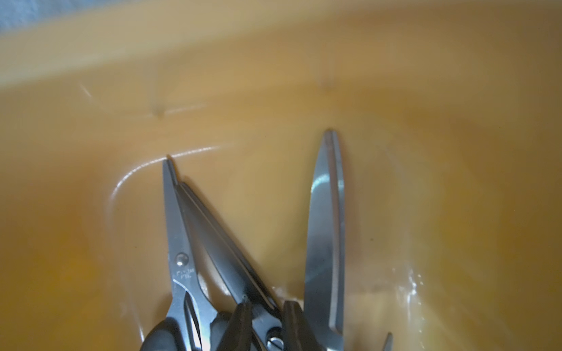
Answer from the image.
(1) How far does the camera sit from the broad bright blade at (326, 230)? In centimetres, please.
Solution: 8.9
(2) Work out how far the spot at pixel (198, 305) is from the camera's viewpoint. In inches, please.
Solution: 3.9
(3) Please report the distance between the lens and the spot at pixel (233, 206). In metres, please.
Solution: 0.098
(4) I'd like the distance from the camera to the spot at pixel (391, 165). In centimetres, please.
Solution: 9.3
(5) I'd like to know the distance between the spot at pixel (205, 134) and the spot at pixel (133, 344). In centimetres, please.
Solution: 10.4
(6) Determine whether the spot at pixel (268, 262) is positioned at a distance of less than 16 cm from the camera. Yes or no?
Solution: yes
